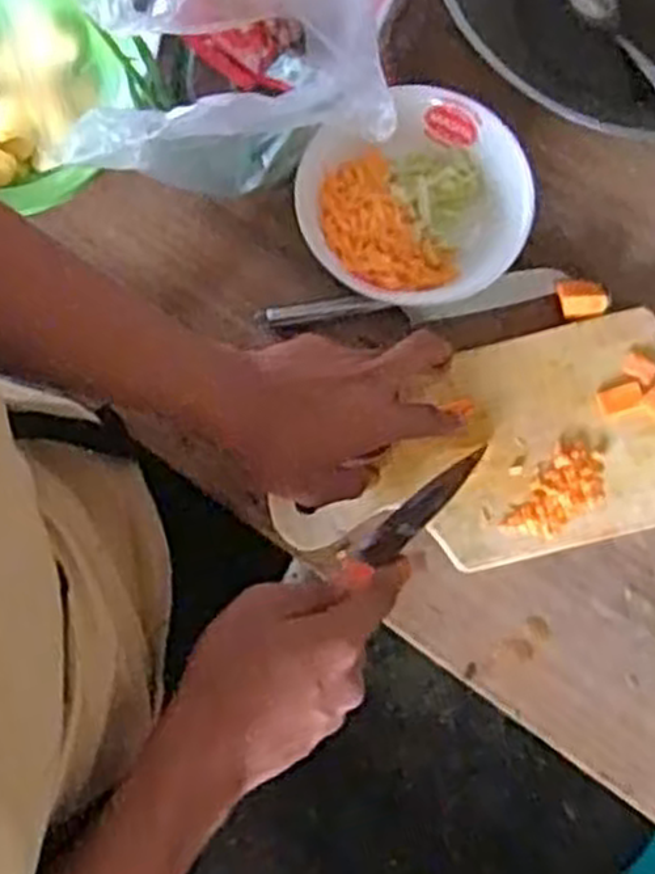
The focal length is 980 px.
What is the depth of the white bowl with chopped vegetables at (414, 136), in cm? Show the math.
Endpoints: (293, 195), (536, 195)
Real size: about 16.8 cm
Size in the image = 536 - 293 = 243 px
Distance = focal length * real size / size in the image = 980 * 16.8 / 243 = 67.8 cm
